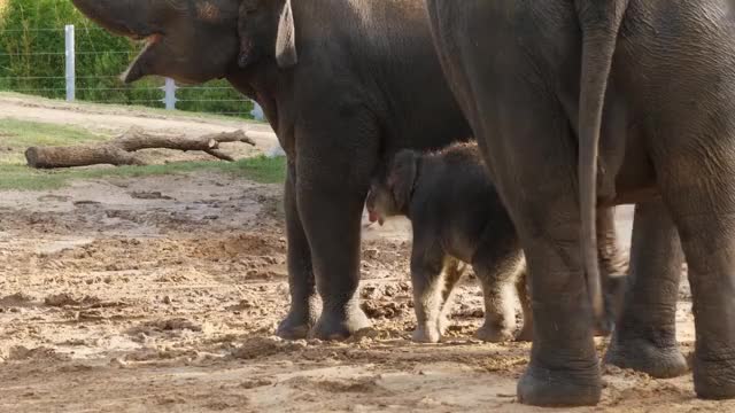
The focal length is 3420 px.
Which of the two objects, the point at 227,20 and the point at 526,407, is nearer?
the point at 526,407

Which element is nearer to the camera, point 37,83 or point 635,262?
point 635,262

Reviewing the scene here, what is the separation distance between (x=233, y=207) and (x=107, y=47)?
1341 inches

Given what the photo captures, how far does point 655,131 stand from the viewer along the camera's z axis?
9.98m

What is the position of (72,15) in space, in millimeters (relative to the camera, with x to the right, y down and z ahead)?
(-5327, -3458, 61875)

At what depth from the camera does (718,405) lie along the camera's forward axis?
10555 mm

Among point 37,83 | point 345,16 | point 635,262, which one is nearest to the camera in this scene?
point 635,262

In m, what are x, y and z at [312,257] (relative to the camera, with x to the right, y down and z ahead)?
(-0.26, 0.24, 16.25)

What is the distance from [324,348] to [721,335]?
4135 millimetres

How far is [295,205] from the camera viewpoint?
1702cm

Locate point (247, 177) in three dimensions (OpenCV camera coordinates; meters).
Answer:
(-1.01, -0.25, 28.72)

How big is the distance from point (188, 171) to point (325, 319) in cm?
1295

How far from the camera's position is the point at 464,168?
1633 cm

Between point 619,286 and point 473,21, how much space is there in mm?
4123

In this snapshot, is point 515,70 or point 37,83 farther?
point 37,83

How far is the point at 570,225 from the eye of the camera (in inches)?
414

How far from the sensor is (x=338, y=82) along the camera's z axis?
15.8m

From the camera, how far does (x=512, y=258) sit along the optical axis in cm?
1584

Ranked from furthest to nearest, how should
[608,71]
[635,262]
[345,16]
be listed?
[345,16]
[635,262]
[608,71]

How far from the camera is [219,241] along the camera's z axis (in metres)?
24.1

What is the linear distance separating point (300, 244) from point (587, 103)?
7569mm

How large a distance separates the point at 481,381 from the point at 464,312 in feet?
21.2

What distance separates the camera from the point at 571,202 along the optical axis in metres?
10.5
